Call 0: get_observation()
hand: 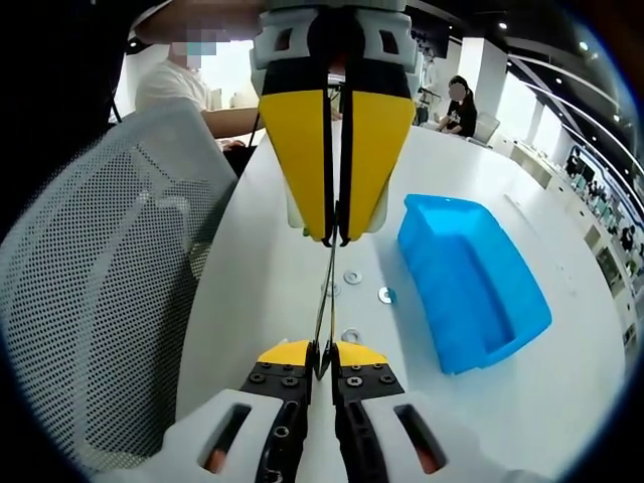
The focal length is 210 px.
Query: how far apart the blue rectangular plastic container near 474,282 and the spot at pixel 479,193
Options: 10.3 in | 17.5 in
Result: 10.3 in
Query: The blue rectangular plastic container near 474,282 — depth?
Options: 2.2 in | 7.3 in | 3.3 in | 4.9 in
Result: 7.3 in
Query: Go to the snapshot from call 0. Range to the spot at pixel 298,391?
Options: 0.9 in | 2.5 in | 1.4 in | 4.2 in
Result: 2.5 in
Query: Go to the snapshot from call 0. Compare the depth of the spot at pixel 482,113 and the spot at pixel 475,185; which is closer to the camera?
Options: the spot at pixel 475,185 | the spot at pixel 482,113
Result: the spot at pixel 475,185
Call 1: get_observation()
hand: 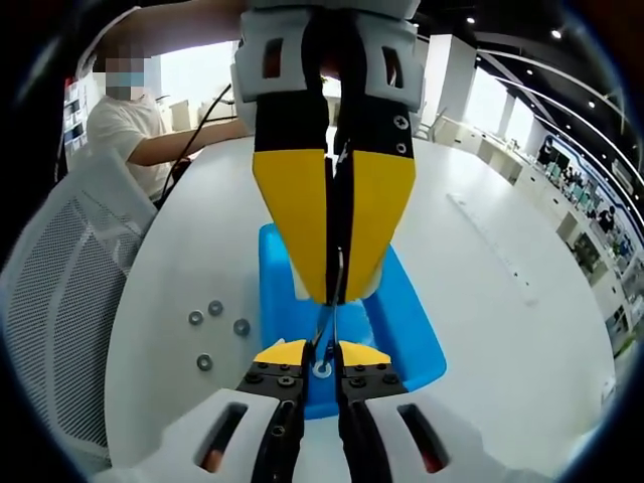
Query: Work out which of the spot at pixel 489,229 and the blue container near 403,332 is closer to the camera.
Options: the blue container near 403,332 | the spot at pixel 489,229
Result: the blue container near 403,332
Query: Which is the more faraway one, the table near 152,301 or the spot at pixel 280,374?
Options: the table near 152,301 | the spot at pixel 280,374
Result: the table near 152,301
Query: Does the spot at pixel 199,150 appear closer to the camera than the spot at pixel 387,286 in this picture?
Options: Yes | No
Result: No
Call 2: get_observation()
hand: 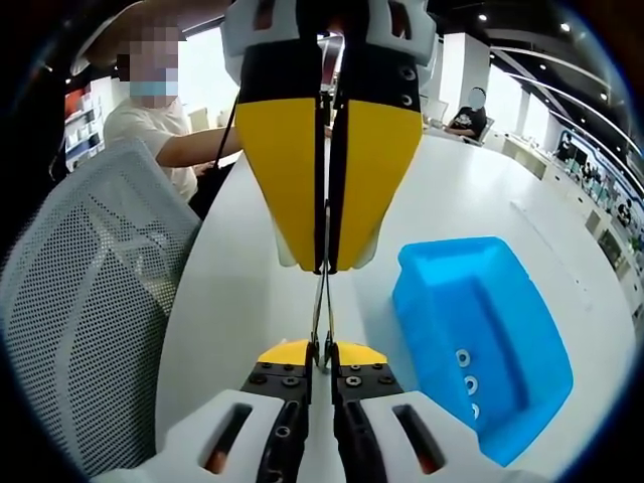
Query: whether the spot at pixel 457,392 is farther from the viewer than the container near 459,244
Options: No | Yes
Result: No
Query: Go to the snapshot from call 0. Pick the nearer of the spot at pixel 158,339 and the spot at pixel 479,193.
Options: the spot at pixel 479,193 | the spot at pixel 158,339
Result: the spot at pixel 158,339
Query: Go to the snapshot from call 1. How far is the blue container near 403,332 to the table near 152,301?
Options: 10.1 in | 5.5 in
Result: 10.1 in
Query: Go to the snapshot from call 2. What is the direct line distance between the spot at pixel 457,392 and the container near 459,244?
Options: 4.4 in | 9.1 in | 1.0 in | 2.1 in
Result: 4.4 in
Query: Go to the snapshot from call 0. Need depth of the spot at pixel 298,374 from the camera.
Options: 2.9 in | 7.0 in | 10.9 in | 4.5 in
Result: 2.9 in
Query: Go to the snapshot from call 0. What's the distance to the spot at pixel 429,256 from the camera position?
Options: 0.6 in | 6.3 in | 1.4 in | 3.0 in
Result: 6.3 in
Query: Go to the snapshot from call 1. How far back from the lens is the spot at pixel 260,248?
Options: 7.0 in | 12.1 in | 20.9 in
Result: 7.0 in
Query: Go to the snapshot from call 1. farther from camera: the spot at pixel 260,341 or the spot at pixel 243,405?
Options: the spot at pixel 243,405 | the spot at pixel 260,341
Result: the spot at pixel 260,341
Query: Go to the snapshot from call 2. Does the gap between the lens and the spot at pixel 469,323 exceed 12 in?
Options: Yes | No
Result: No
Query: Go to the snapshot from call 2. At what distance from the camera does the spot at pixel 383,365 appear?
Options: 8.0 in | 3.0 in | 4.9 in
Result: 3.0 in
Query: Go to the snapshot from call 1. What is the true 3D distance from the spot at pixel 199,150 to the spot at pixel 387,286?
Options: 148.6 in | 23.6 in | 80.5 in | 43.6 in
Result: 23.6 in
